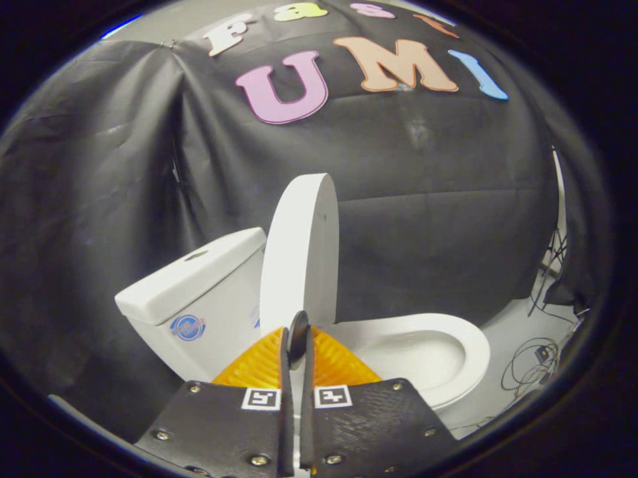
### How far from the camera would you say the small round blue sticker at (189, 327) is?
I'd say 21.7 centimetres.

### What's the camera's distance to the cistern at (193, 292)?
Looks like 24.2 centimetres.

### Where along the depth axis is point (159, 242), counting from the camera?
The camera is 50.4 centimetres from point (159, 242).

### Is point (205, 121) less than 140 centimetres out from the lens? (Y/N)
Y

